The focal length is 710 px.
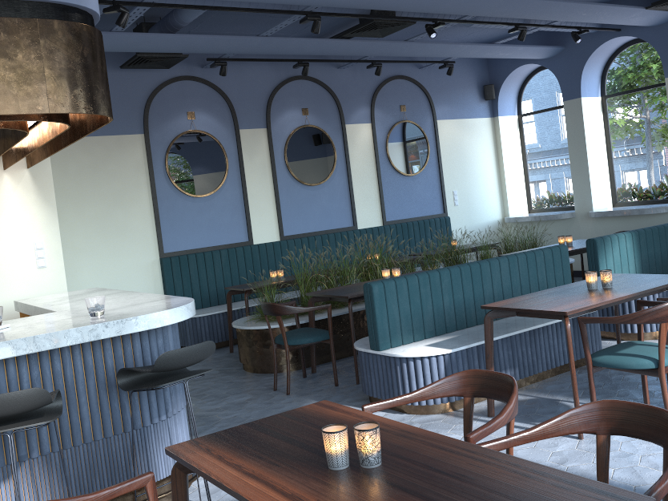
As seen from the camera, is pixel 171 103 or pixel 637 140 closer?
pixel 171 103

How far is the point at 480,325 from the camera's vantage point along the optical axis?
574 centimetres

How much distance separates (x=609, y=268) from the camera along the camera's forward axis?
6693mm

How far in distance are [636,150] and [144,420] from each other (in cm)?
890

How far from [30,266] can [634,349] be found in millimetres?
4971

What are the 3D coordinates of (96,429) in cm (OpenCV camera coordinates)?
(-124, 94, 371)

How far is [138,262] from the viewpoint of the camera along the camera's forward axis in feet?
27.9

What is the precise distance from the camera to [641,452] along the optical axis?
156 inches

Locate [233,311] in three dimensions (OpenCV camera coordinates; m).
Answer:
(-1.22, 0.74, 8.59)

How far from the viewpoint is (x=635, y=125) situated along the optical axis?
10.4 m

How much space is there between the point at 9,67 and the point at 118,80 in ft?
16.5

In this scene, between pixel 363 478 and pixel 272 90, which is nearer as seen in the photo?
pixel 363 478

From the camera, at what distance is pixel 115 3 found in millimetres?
5909

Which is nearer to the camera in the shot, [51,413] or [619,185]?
[51,413]

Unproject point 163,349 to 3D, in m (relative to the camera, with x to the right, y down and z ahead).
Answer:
(-0.96, 0.56, 4.00)

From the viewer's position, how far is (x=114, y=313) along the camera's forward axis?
3872 mm

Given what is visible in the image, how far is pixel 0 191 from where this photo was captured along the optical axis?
619 centimetres

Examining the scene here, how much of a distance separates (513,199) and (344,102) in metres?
3.63

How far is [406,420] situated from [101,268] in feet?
15.4

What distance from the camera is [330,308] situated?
605cm

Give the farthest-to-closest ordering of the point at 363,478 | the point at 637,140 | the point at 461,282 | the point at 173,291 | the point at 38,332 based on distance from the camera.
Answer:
1. the point at 637,140
2. the point at 173,291
3. the point at 461,282
4. the point at 38,332
5. the point at 363,478

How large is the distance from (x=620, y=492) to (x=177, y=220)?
755 cm

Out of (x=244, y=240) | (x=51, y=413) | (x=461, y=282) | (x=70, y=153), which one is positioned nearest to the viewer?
(x=51, y=413)
